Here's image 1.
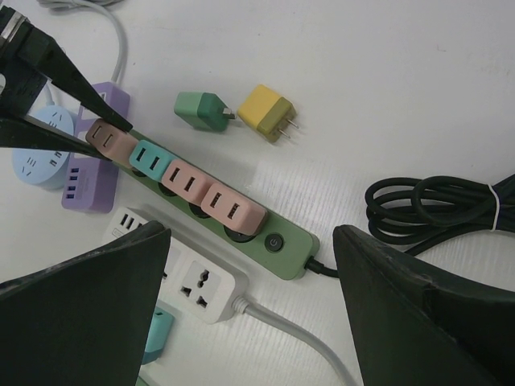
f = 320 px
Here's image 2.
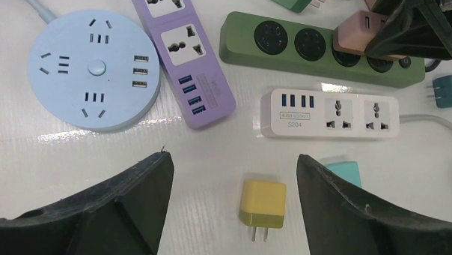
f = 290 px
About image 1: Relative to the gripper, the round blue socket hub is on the left.
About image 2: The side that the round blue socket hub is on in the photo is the left.
